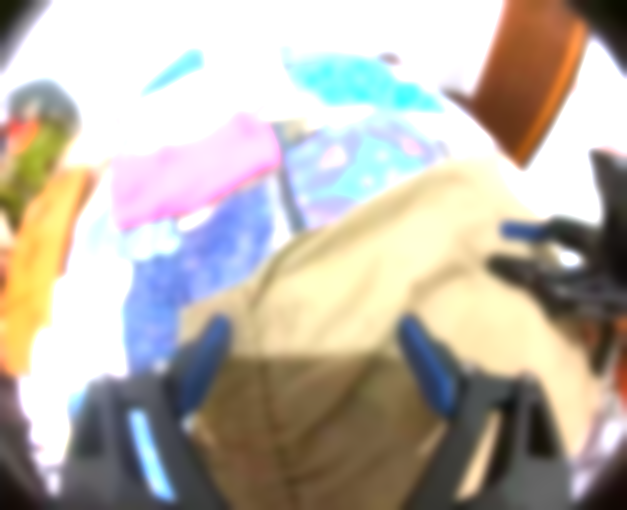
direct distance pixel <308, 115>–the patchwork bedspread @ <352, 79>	19.9 cm
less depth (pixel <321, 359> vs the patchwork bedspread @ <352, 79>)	pixel <321, 359>
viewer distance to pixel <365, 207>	15.0 cm
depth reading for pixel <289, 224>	17.9 cm
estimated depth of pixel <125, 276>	21.0 cm
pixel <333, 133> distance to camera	24.0 cm
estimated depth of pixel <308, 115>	29.3 cm
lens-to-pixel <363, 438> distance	8.3 cm
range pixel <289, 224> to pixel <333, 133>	13.1 cm
